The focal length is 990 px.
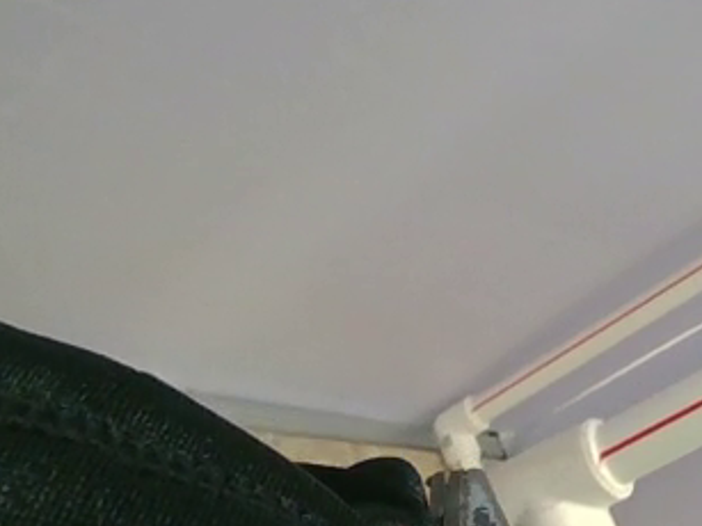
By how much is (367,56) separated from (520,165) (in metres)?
0.153

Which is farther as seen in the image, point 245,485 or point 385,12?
point 385,12

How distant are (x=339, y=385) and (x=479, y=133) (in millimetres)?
289

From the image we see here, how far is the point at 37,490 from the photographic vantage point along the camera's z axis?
7.3 centimetres

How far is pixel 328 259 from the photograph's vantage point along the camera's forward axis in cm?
63.2

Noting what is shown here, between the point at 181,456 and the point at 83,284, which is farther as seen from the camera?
the point at 83,284

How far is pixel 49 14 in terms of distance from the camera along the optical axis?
42.5 cm

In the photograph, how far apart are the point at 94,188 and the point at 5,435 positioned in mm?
460

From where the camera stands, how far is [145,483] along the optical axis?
7.6 centimetres

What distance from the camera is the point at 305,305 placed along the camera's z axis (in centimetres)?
67.1

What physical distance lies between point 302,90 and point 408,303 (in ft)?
0.801

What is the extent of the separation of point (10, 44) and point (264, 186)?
0.525 feet

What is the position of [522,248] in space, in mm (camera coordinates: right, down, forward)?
(122, -10, 685)

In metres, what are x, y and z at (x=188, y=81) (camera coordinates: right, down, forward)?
(-0.073, -0.083, 0.475)

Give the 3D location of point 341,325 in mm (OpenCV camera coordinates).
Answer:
(-4, 45, 704)

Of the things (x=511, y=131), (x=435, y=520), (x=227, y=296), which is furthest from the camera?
(x=227, y=296)

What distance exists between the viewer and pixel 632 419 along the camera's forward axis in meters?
0.355

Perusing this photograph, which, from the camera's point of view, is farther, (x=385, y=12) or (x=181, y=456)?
(x=385, y=12)

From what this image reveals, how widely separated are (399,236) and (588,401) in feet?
1.315

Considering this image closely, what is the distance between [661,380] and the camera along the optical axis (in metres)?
0.912

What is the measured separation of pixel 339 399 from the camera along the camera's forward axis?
2.623 feet

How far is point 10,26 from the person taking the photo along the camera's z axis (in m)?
0.425

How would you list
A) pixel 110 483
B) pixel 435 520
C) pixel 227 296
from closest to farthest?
1. pixel 110 483
2. pixel 435 520
3. pixel 227 296
